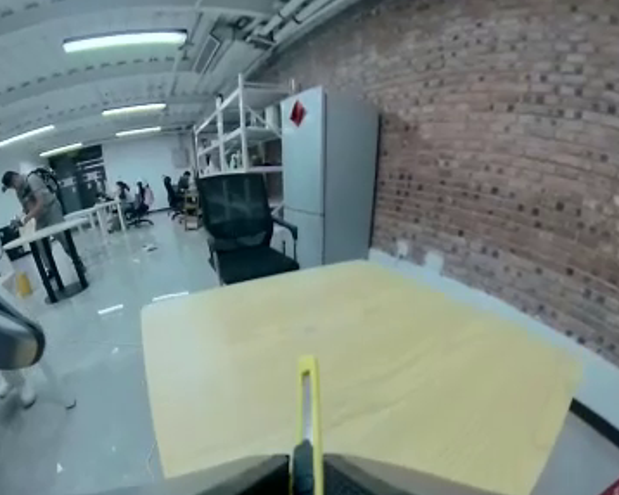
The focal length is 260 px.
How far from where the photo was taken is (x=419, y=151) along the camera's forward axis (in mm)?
1748

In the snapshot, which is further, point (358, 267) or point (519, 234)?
point (519, 234)

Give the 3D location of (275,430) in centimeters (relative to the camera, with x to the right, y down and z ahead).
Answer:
(-3.3, 17.0, 20.4)

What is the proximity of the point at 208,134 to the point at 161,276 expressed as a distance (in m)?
3.096

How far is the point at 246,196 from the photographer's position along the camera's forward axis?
1.799 metres

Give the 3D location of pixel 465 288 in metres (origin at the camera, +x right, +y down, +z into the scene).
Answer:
(1.011, 0.217, 1.533)

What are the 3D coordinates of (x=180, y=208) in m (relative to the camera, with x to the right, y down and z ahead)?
(-2.654, -0.903, 5.294)

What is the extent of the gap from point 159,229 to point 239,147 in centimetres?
271.3

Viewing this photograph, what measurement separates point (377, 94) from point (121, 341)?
2.567m

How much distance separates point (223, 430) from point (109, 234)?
20.615 ft

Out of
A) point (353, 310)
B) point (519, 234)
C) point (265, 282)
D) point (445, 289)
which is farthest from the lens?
point (445, 289)

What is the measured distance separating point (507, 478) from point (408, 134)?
200.3 cm

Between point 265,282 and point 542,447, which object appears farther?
point 265,282

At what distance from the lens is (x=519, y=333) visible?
1.245ft

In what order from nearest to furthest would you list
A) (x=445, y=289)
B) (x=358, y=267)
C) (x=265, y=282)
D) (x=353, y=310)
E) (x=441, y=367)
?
(x=441, y=367) → (x=353, y=310) → (x=265, y=282) → (x=358, y=267) → (x=445, y=289)

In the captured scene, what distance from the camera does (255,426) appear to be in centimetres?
20.8

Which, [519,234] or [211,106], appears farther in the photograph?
[211,106]

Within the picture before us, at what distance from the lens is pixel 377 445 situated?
0.186 metres

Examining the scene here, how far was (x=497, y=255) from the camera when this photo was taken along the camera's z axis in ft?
4.444

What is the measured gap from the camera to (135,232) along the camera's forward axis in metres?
4.885

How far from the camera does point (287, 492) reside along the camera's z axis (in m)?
0.072

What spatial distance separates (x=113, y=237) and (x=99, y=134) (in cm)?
216.9

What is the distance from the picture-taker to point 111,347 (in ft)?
4.614
